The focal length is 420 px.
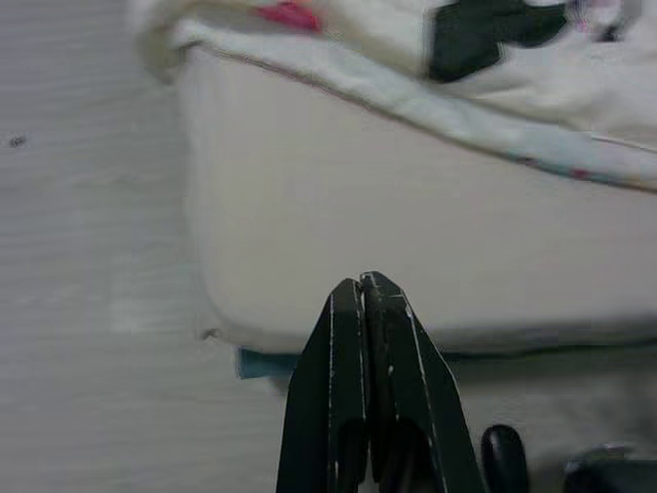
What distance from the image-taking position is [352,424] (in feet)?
0.217

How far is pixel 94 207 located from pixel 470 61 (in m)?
0.770

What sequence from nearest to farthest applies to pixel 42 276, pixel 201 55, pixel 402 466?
pixel 402 466
pixel 201 55
pixel 42 276

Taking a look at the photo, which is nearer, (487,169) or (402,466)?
(402,466)

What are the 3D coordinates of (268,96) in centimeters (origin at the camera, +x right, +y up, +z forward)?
(-6.0, 14.0, 38.5)

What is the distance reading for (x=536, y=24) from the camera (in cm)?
34.6

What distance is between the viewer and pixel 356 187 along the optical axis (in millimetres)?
372

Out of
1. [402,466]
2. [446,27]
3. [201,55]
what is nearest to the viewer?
[402,466]

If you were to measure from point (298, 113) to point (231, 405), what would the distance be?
63.1cm

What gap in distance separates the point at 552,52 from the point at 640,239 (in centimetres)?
18.1

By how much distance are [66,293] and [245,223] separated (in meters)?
0.655

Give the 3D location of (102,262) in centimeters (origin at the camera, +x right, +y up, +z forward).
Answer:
(-46.0, -3.0, 82.2)

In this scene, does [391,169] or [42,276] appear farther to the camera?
[42,276]

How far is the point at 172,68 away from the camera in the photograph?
432 millimetres

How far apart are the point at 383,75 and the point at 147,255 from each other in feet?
2.108

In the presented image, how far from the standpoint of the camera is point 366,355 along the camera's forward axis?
0.077 meters

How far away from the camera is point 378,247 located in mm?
364

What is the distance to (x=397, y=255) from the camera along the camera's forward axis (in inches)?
14.29

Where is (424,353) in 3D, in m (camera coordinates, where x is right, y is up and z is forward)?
(0.016, -0.019, 0.075)

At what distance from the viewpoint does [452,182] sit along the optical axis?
1.228ft

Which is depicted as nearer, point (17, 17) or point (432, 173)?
point (432, 173)

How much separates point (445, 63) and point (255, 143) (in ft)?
0.576

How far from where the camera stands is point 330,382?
0.070 metres
